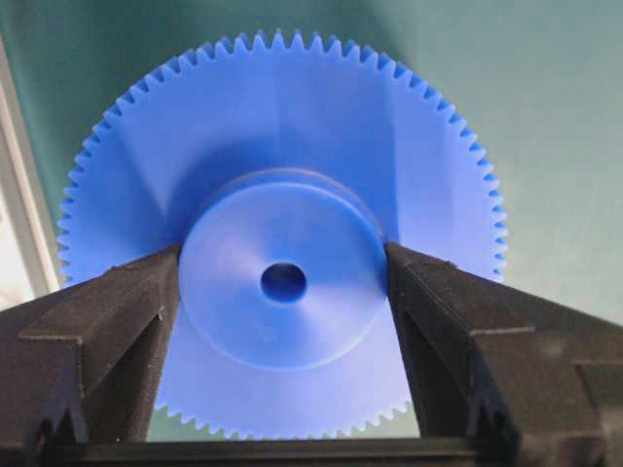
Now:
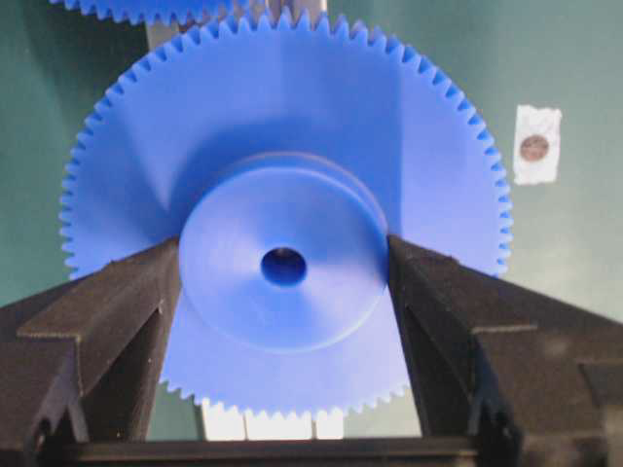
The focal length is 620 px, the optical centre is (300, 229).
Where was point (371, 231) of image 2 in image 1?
moved
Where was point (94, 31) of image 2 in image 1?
out of view
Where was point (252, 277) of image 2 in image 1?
moved
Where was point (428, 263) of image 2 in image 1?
on the gripper
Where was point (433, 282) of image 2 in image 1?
on the gripper
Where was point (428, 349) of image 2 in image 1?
on the gripper
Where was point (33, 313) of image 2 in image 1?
on the gripper
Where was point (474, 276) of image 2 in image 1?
on the gripper
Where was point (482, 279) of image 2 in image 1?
on the gripper
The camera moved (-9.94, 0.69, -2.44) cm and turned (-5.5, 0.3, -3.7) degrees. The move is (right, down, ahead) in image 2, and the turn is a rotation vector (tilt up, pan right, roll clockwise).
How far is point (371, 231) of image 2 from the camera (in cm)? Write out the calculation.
Match in image 1: it moved, so can't triangulate
Depth by eye ≈ 15.0 cm
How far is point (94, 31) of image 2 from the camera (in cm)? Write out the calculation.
Match in image 1: out of view, so can't triangulate
Depth by eye ≈ 23.2 cm
